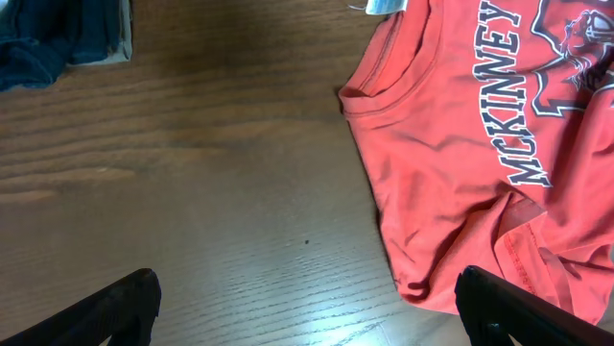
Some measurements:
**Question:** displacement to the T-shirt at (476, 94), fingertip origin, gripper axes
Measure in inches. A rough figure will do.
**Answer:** 6 in to the right / 0 in up / 9 in forward

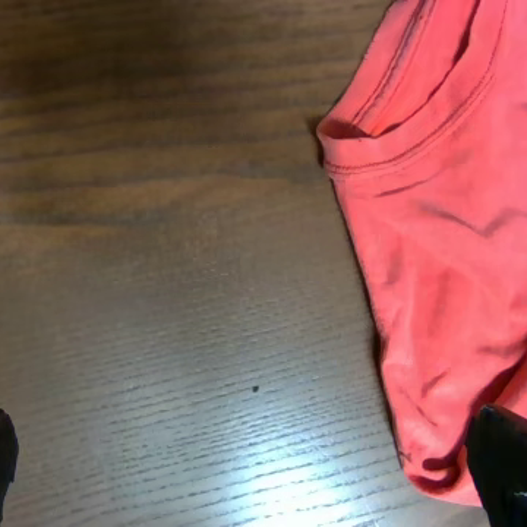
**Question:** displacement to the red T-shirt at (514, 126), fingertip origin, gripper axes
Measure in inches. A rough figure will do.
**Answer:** 6 in to the right / 1 in up / 7 in forward

